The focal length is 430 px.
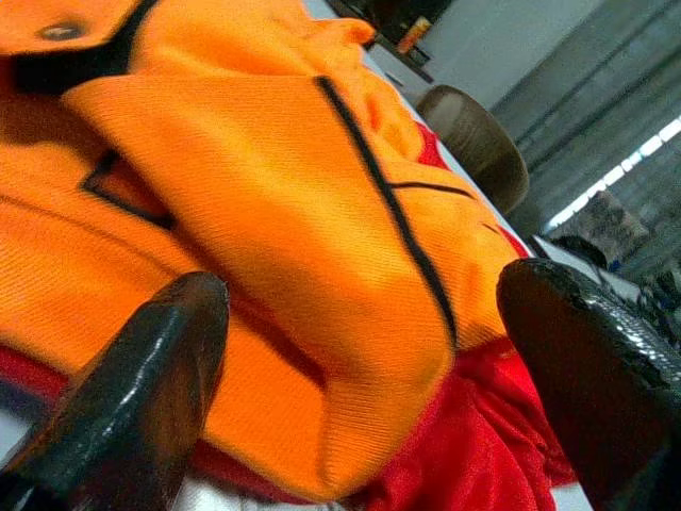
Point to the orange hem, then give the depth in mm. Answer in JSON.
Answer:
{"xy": [319, 267], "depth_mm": 107}

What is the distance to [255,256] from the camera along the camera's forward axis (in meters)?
0.108

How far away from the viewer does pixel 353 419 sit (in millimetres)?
106

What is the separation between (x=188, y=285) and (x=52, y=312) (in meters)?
0.038

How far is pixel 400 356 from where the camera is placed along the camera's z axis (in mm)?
107

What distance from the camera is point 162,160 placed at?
0.113 meters

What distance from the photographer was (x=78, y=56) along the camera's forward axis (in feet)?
0.395

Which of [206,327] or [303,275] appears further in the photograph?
[303,275]

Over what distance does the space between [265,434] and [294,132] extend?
0.083m

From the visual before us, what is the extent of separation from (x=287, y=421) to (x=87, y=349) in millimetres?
49

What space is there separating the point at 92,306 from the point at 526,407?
19.9cm

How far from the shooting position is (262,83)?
136mm

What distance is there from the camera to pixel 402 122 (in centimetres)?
38.1

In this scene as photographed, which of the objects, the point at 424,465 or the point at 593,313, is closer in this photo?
the point at 593,313

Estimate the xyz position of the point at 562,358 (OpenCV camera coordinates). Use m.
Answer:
(0.042, 0.020, 0.080)

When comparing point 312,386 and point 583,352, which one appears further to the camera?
point 312,386

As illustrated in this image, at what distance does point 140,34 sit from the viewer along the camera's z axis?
4.97 inches

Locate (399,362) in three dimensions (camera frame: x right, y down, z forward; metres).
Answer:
(0.015, 0.028, 0.106)
